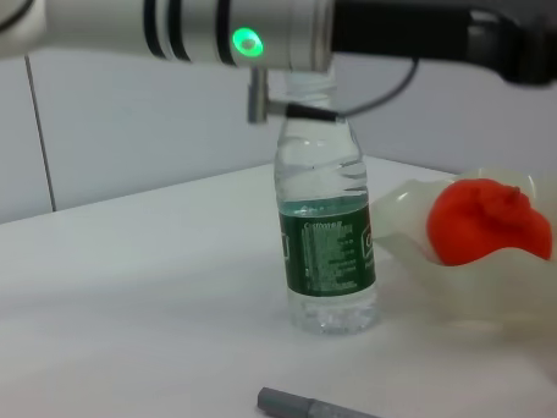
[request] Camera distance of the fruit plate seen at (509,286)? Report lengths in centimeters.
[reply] 44.5 cm, roughly.
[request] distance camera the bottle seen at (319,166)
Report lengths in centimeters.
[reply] I'd estimate 46.7 cm.
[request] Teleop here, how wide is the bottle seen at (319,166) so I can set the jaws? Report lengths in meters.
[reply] Roughly 0.055 m.
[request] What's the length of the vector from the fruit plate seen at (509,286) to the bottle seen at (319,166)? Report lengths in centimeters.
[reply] Around 13.2 cm, point to point.
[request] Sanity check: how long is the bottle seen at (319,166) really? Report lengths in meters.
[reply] That's around 0.138 m.
